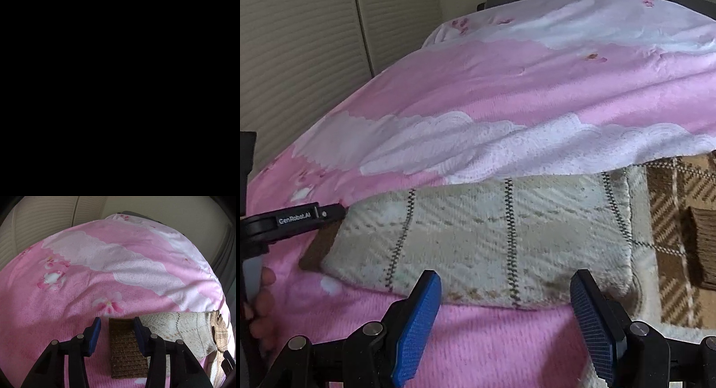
The depth offset of the surface at [348, 13] relative to the surface at [469, 95] is 70.6 centimetres.
The depth offset of the surface at [472, 89] relative to the surface at [699, 348] is 38.6 centimetres.
The depth offset of the surface at [499, 205] relative to the surface at [583, 364] is 11.8 centimetres.
